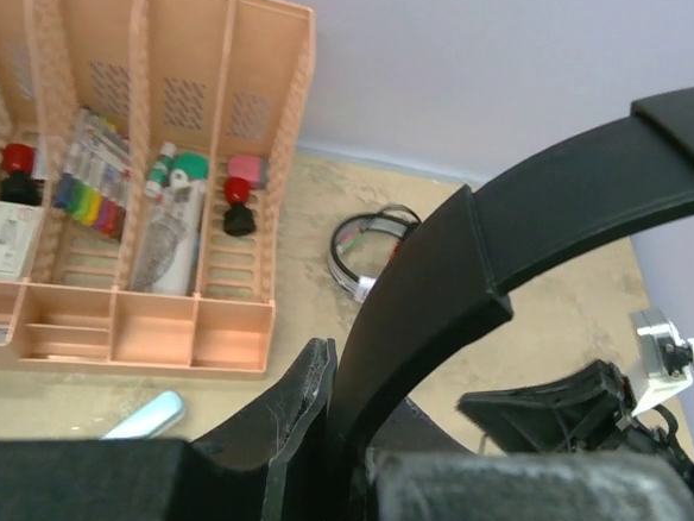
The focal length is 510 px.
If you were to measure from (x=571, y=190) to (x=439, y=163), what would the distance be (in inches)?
32.27

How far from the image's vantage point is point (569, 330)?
2.629ft

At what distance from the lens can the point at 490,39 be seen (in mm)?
641

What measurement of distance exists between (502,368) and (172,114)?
0.568 meters

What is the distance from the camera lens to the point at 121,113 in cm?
65.4

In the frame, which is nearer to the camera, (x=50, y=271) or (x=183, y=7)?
(x=183, y=7)

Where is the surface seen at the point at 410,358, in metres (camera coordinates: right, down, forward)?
(0.008, 0.013, 0.067)

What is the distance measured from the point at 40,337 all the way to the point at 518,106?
67.9 cm

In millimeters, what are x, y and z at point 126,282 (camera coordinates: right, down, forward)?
(-250, 25, 592)

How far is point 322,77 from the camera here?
2.267ft

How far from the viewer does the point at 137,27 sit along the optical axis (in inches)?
18.49

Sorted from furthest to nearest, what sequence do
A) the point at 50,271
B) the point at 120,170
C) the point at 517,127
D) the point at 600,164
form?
the point at 517,127 > the point at 120,170 > the point at 50,271 > the point at 600,164

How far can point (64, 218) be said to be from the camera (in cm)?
62.4

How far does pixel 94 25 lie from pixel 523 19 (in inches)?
19.24

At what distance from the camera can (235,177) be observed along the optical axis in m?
0.702

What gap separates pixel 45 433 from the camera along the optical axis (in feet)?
1.742

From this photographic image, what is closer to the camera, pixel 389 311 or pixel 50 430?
pixel 389 311

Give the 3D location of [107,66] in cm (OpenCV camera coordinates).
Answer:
(-27.1, -22.0, 59.0)

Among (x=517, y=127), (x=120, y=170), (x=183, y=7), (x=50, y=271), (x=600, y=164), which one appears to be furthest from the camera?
(x=517, y=127)

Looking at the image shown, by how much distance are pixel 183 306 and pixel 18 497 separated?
1.810ft

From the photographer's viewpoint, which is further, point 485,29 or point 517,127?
point 517,127

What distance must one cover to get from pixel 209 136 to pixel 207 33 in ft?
0.558

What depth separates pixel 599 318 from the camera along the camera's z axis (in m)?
0.831
